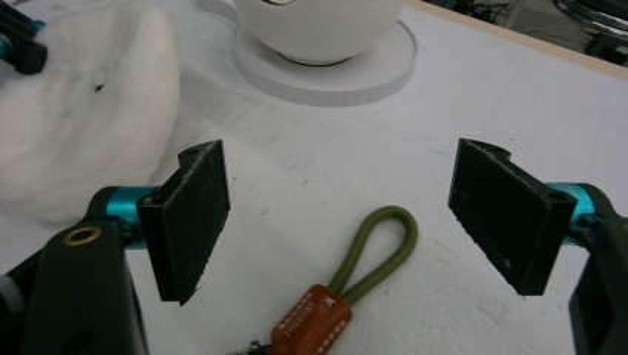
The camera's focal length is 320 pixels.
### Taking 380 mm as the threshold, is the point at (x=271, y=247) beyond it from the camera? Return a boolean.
false

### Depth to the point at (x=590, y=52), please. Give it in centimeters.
89.4 cm

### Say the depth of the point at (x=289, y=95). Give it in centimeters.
24.9 cm

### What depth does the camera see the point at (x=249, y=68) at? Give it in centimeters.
25.8 cm

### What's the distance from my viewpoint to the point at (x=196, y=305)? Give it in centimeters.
15.3 cm

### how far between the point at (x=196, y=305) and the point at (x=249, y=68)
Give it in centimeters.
18.2 cm

